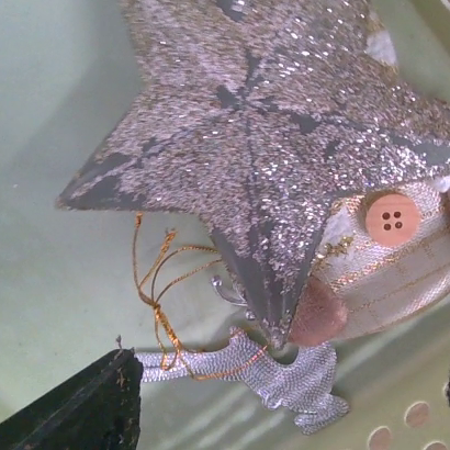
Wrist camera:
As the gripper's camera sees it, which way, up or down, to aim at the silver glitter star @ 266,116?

Up.

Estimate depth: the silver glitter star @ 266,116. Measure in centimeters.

9.2 cm.

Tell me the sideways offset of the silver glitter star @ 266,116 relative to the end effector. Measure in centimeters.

0.6 cm to the left.

